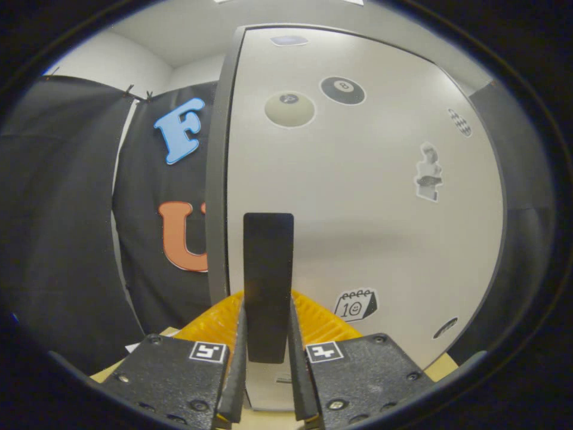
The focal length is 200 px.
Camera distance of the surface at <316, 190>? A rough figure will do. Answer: About 146 millimeters.
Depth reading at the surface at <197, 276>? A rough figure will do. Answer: About 711 millimeters.
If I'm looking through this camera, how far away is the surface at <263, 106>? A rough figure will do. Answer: About 147 millimeters.
